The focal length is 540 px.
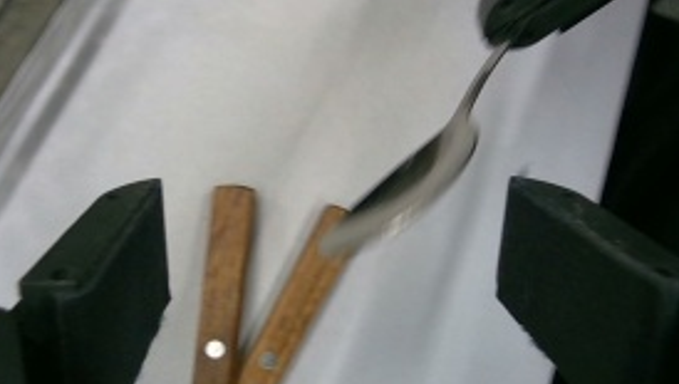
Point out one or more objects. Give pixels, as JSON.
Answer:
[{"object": "glossy metal spoon", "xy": [412, 182]}]

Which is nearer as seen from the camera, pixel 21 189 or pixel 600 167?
pixel 21 189

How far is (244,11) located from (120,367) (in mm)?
189

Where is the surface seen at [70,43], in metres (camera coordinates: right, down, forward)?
(-0.116, -0.064, 0.221)

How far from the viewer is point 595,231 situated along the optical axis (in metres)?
0.081

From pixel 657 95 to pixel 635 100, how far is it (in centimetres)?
1.2

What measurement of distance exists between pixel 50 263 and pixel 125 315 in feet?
0.050

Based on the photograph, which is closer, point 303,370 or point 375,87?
point 303,370

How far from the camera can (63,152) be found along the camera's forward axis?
20.9cm

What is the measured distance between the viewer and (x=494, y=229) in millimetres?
221

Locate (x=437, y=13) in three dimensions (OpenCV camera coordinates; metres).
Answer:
(0.044, -0.081, 0.245)

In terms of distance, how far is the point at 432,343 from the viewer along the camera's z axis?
0.679 ft

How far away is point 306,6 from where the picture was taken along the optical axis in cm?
23.9

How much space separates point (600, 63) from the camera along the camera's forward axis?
0.247m

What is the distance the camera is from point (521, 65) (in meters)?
0.243

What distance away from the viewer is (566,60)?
24.6 cm

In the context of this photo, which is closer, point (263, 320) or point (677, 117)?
point (263, 320)

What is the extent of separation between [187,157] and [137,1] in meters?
0.078
